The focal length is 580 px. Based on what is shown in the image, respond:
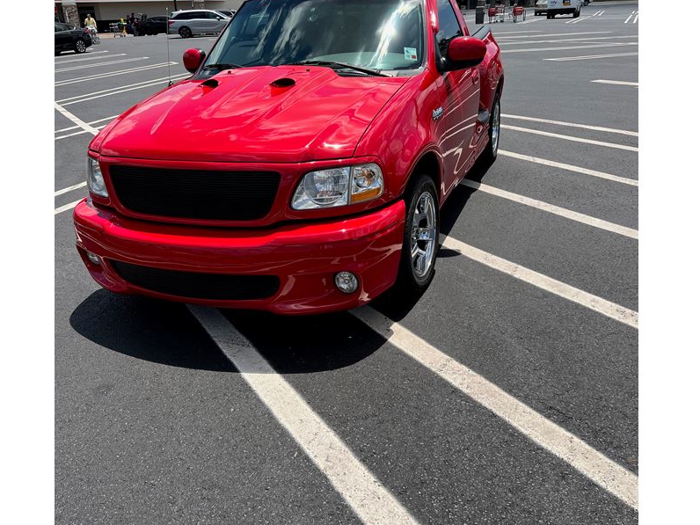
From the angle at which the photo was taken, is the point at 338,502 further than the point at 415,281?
No

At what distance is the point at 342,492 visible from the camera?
2207 mm

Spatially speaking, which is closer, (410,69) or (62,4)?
(410,69)

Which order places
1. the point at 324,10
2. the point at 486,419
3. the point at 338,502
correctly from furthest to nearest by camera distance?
the point at 324,10, the point at 486,419, the point at 338,502

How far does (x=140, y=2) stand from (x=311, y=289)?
58.1m

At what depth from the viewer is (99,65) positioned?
2008cm

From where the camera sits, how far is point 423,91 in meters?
3.43

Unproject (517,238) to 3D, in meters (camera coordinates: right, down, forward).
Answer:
(1.26, -0.18, 4.38)

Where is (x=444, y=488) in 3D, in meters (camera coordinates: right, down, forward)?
(0.35, 0.85, 2.22)

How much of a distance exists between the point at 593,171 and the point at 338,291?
4087mm

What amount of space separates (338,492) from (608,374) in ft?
4.77

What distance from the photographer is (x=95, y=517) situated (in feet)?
7.12

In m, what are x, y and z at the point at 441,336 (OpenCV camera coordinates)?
(0.49, 0.40, 3.18)

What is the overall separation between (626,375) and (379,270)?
1.28 meters

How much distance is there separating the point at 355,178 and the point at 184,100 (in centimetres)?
123

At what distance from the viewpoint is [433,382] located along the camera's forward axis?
9.21ft

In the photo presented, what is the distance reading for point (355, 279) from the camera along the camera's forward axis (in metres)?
2.87

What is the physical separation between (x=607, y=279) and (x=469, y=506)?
2.12 metres

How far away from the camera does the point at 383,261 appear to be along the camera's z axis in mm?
2958

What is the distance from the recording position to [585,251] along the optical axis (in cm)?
411

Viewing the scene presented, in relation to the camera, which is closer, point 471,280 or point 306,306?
point 306,306

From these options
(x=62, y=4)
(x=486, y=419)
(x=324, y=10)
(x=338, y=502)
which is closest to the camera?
(x=338, y=502)

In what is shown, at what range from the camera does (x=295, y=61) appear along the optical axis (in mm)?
3826
